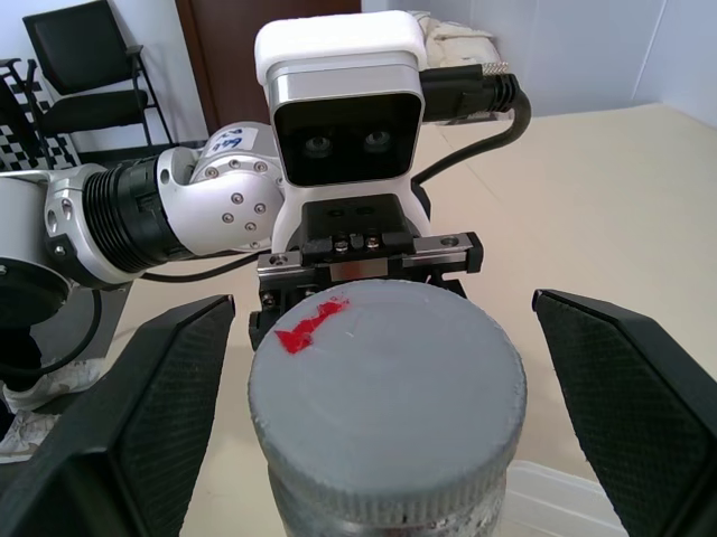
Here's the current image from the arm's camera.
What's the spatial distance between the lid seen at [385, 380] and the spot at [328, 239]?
~7.9cm
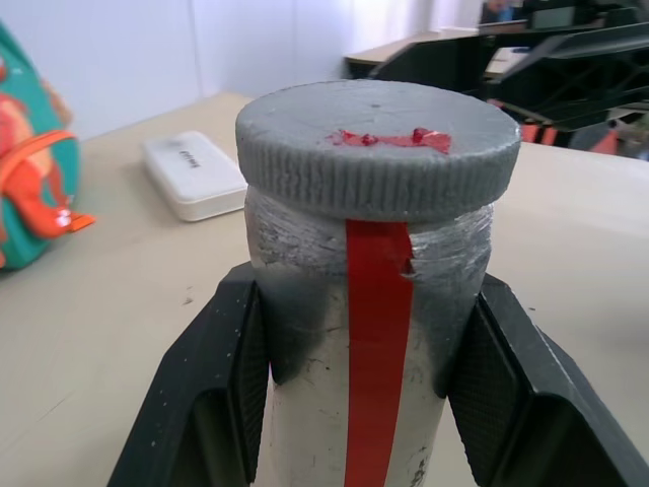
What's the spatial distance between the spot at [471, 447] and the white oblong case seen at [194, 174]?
~43.2cm
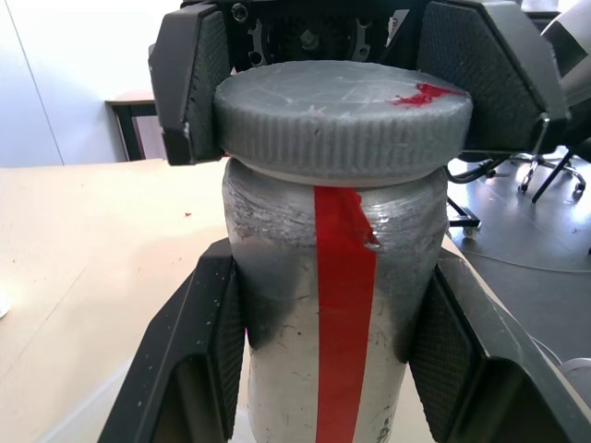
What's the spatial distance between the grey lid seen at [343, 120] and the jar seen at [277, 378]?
~5.7cm
